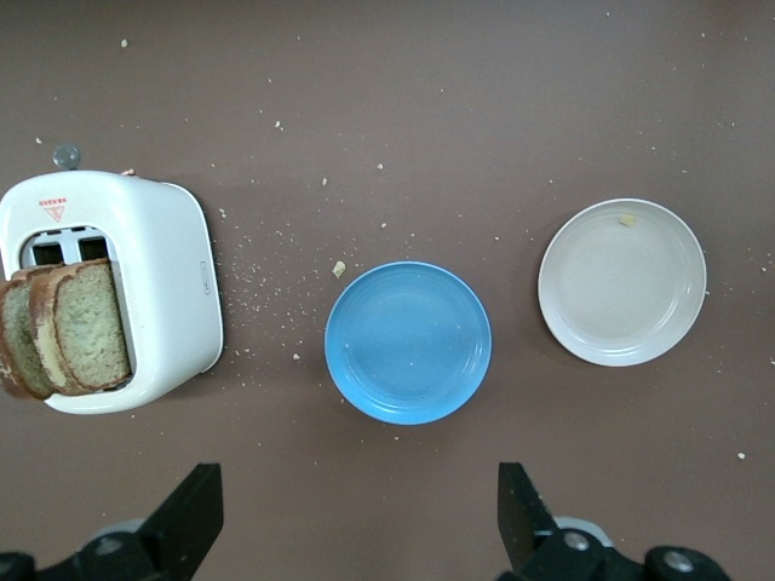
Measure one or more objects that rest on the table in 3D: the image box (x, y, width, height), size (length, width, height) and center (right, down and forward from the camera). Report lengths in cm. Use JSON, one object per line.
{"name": "white plate", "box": [539, 199, 167, 168], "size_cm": [19.2, 19.1, 1.5], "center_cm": [27.7, -0.8, 55.6]}
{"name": "blue plate", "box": [325, 261, 167, 164], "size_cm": [19.2, 19.1, 1.7], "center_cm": [2.5, 6.4, 56.8]}

